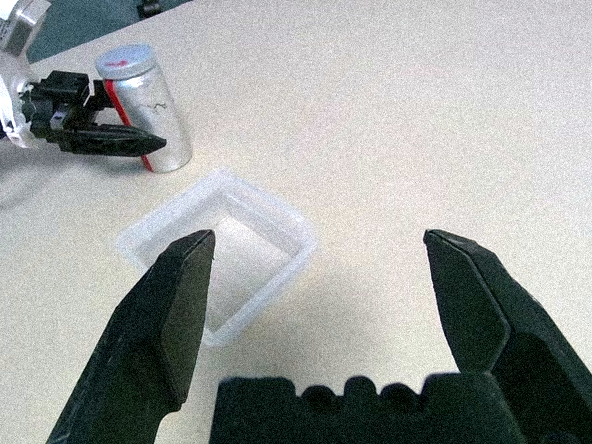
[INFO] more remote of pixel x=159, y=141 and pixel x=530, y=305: Pixel x=159, y=141
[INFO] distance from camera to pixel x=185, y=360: 3.5 inches
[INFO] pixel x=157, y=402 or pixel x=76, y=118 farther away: Pixel x=76, y=118
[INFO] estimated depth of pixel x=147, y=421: 3.0 inches
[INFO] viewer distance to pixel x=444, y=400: 2.3 inches
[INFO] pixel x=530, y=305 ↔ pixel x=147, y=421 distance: 3.5 inches
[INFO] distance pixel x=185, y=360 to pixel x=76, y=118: 11.8 inches
